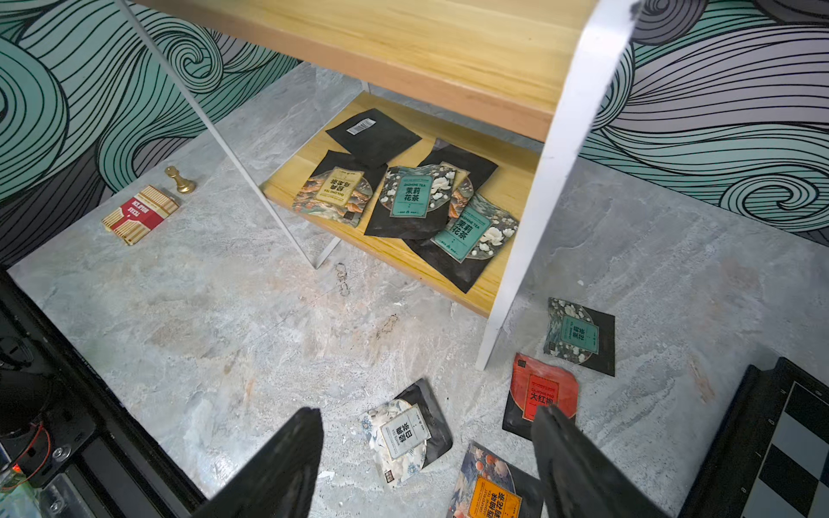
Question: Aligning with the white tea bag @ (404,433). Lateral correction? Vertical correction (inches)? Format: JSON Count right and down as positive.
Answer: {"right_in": -0.9, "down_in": 9.4}

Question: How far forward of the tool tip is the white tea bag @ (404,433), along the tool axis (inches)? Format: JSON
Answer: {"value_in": 6.1}

